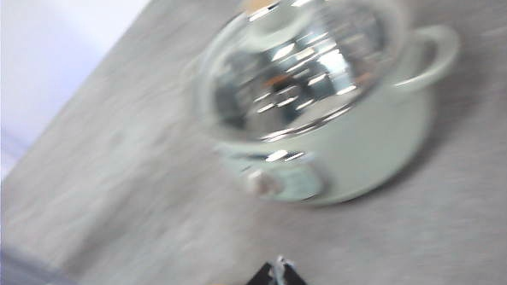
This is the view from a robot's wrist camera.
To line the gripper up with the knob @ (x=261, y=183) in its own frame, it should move 2 cm to the left and 5 cm down.
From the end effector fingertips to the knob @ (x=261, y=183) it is 25 cm.
